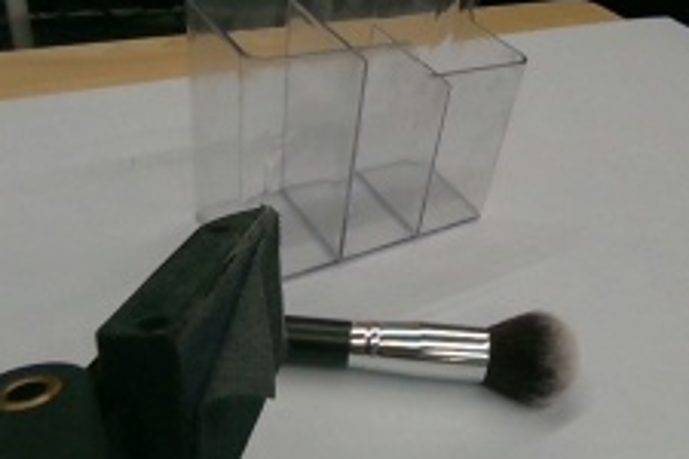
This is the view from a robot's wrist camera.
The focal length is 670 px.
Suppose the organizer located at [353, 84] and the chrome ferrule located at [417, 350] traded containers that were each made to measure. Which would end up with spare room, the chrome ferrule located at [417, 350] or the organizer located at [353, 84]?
the chrome ferrule
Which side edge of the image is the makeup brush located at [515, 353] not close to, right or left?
left
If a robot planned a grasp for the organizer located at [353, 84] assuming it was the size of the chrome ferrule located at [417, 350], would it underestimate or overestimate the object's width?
underestimate
